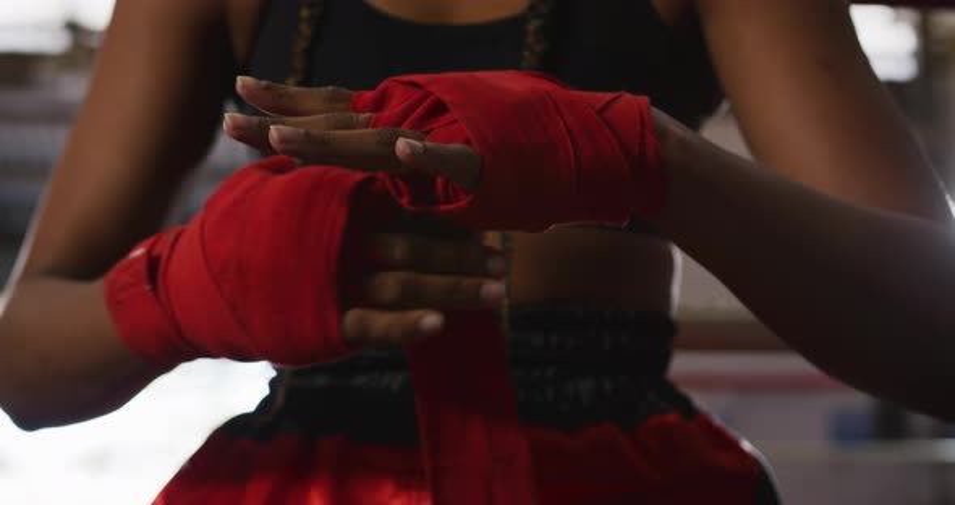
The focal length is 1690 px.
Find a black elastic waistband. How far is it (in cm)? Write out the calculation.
Pixel: (543, 379)
Edges: (235, 421), (669, 356)
Apparent size = sqrt((669 - 235)**2 + (421 - 356)**2) = 439 px
Physical size ~ 27.8 cm
Depth = focal length * physical size / apparent size = 1690 * 27.8 / 439 = 107.0 cm
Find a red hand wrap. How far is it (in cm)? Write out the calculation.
Pixel: (526, 149)
Edges: (352, 107), (662, 175)
Apparent size = sqrt((662 - 352)**2 + (175 - 107)**2) = 317 px
Physical size ~ 16.3 cm
Depth = focal length * physical size / apparent size = 1690 * 16.3 / 317 = 86.9 cm
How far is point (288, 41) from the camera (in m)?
1.159
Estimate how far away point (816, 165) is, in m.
1.058
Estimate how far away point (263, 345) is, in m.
0.911
